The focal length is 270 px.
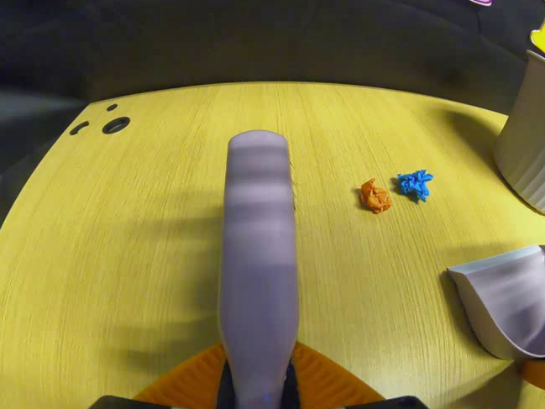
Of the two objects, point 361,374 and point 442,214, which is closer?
point 361,374

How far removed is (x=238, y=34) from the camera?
14.17 inches

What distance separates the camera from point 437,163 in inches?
13.65

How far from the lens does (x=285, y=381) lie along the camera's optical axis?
9.1 centimetres

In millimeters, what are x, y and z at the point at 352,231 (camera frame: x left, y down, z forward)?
(-82, 30, 265)

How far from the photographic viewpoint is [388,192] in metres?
0.303

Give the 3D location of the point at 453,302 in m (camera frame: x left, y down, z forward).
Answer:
(-0.184, 0.107, 0.207)

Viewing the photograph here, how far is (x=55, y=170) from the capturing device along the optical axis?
0.331 metres

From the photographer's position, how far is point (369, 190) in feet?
0.916

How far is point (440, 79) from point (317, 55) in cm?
26.2

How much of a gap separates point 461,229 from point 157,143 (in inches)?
16.89

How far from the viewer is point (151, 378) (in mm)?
157

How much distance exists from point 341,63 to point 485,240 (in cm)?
40.1

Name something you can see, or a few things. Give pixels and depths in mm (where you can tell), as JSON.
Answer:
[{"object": "small broom", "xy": [259, 251], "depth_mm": 114}, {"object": "dustpan", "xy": [517, 302]}, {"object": "tabletop", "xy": [102, 267], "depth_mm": 225}]

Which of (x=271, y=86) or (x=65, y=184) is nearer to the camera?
(x=65, y=184)

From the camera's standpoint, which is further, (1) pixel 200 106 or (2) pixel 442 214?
(1) pixel 200 106

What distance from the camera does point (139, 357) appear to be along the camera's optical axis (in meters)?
0.169

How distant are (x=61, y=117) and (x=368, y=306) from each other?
70.2cm
